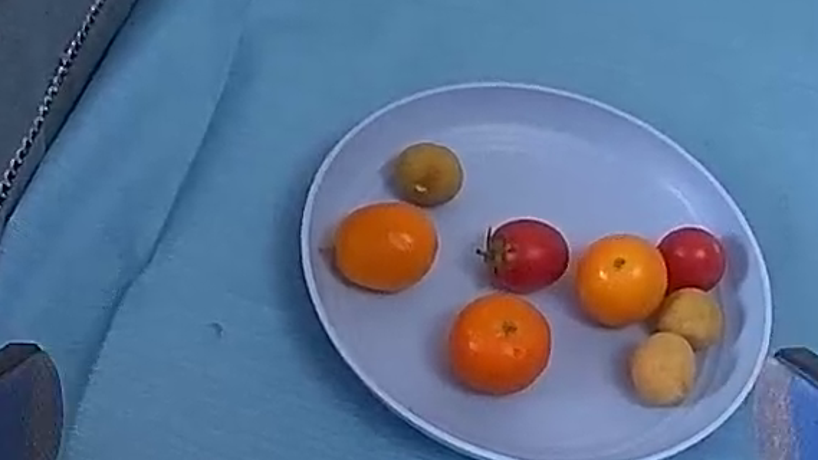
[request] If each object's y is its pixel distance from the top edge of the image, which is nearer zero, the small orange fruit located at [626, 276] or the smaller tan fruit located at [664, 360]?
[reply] The small orange fruit
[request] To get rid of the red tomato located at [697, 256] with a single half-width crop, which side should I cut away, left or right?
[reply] Right
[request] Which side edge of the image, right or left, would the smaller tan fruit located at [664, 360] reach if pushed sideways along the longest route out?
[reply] Left
